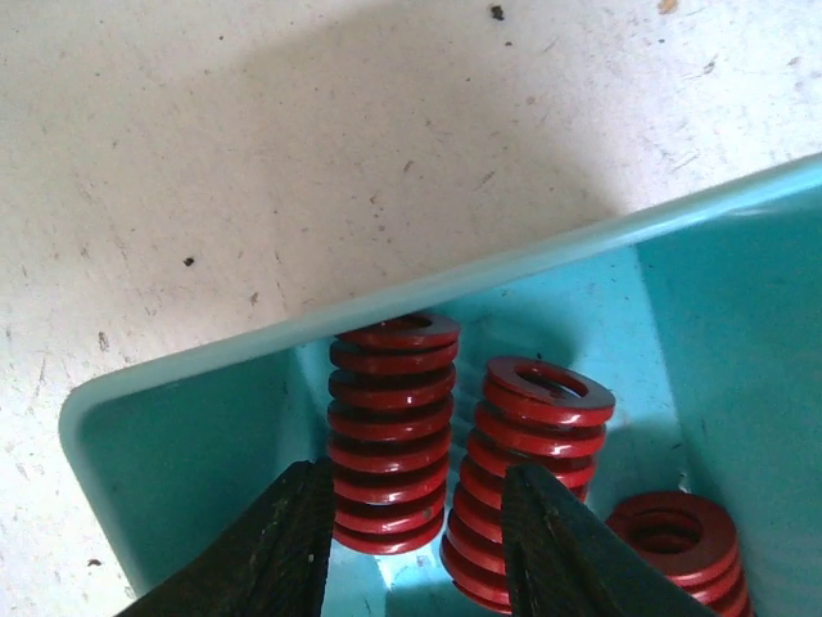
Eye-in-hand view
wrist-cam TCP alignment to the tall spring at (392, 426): 0.6 cm left / 0.6 cm up
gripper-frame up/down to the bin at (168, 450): 1.8 cm up
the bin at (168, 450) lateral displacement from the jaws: 4.0 cm left
